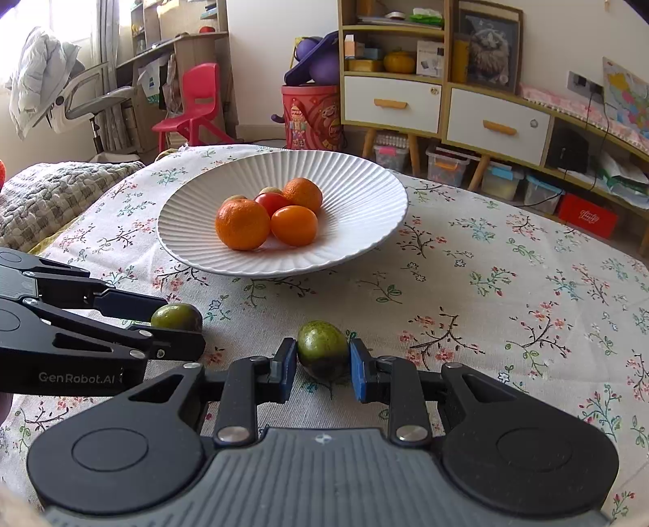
What depth would a depth sensor at the camera report for point (268, 273), in inches?

6.5

what is distance of point (474, 406) to the camera
Answer in inches.

2.4

i need the depth for point (135, 217)
Answer in inches.

11.9

By how much does the camera's distance to point (280, 78) exceed its distance to point (488, 273), in inches?

41.5

Let me know the depth of point (572, 173). Answer in inches.

29.4

Give me the range from the camera to point (527, 163). Answer in inches.

32.2

